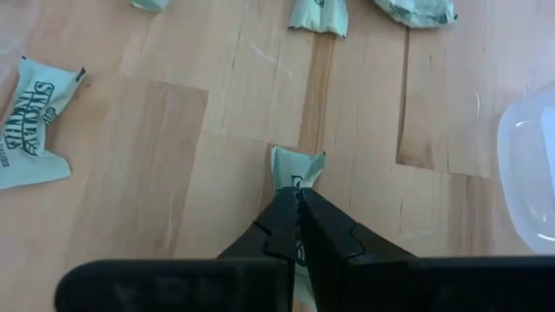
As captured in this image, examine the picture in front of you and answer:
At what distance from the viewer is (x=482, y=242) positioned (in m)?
0.12

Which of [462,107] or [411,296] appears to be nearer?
[411,296]

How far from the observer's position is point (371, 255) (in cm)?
6.1

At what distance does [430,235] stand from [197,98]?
0.12 meters

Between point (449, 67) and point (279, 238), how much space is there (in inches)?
4.78

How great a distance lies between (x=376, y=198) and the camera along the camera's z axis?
121 mm

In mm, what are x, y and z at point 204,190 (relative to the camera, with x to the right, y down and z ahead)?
(-31, 14, 119)

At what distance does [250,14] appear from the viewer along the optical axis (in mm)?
136

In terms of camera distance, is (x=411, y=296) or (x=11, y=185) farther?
(x=11, y=185)

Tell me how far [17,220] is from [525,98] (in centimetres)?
22.9

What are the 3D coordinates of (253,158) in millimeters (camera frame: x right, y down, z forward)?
(-10, 1, 123)

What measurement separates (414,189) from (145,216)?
0.11 metres

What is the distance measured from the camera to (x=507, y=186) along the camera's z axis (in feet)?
0.40

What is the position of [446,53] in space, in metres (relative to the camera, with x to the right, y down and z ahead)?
(0.081, -0.049, 0.135)

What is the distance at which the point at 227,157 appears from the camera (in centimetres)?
12.2

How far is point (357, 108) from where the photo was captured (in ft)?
0.42

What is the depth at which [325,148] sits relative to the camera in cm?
12.4

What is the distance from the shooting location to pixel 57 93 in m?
0.12

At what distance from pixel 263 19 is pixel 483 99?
0.360 feet

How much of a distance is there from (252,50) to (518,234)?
14.1 centimetres

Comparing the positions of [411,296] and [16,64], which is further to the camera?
[16,64]
